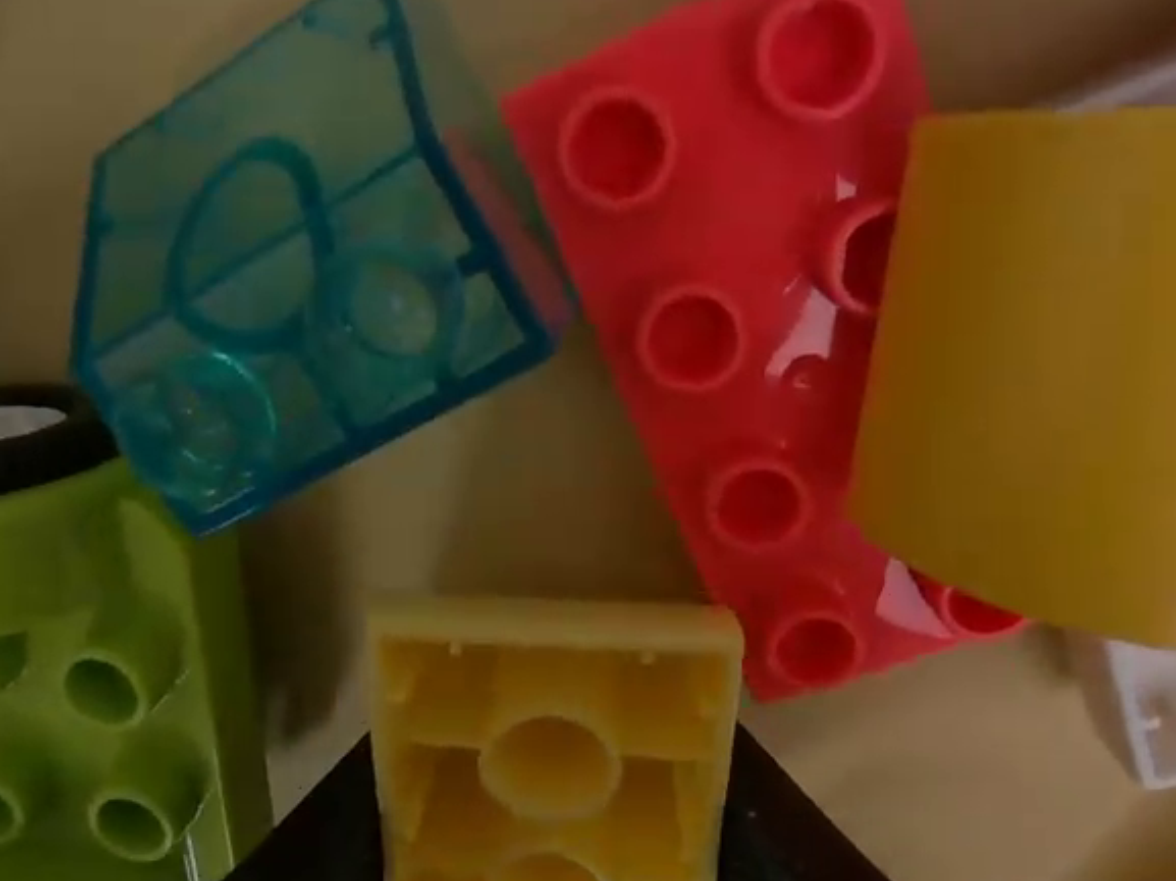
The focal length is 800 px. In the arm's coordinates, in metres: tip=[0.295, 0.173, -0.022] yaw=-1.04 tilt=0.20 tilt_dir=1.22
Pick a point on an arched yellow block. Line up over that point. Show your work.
Arched yellow block: at (1022, 443)
Where the gripper would land: (551, 759)
Offset right in the image ≈ 0.035 m
Offset up in the image ≈ 0.046 m
Image right, in the arm's axes = (cos(yaw), sin(yaw)) = (cos(-1.04), sin(-1.04)) = (0.506, -0.862)
Image up, in the arm's axes = (-sin(yaw), cos(yaw)) = (0.862, 0.506)
Move = offset right * image right + offset up * image up = 0.035 * (0.506, -0.862) + 0.046 * (0.862, 0.506) = (0.057, -0.007) m
Target = tip + move = (0.295, 0.173) + (0.057, -0.007) = (0.352, 0.166) m
Length of the move = sqrt(0.057^2 + (-0.007)^2) = 0.057 m
Lined up to begin with (within 0.02 m)? 0.057 >= 0.02, so no
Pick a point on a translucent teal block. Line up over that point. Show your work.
Translucent teal block: at (314, 270)
Where the gripper would land: (551, 759)
Offset right in the image ≈ -0.012 m
Offset up in the image ≈ 0.058 m
Image right, in the arm's axes = (cos(yaw), sin(yaw)) = (cos(-1.04), sin(-1.04)) = (0.506, -0.862)
Image up, in the arm's axes = (-sin(yaw), cos(yaw)) = (0.862, 0.506)
Move = offset right * image right + offset up * image up = -0.012 * (0.506, -0.862) + 0.058 * (0.862, 0.506) = (0.044, 0.040) m
Target = tip + move = (0.295, 0.173) + (0.044, 0.040) = (0.339, 0.213) m
Length of the move = sqrt(0.044^2 + 0.040^2) = 0.059 m
Lined up to begin with (within 0.02 m)? 0.059 >= 0.02, so no
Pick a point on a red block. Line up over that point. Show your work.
Red block: at (718, 158)
Where the gripper would land: (551, 759)
Offset right in the image ≈ 0.016 m
Offset up in the image ≈ 0.066 m
Image right, in the arm's axes = (cos(yaw), sin(yaw)) = (cos(-1.04), sin(-1.04)) = (0.506, -0.862)
Image up, in the arm's axes = (-sin(yaw), cos(yaw)) = (0.862, 0.506)
Move = offset right * image right + offset up * image up = 0.016 * (0.506, -0.862) + 0.066 * (0.862, 0.506) = (0.065, 0.020) m
Target = tip + move = (0.295, 0.173) + (0.065, 0.020) = (0.360, 0.193) m
Length of the move = sqrt(0.065^2 + 0.020^2) = 0.068 m
Lined up to begin with (within 0.02 m)? 0.068 >= 0.02, so no
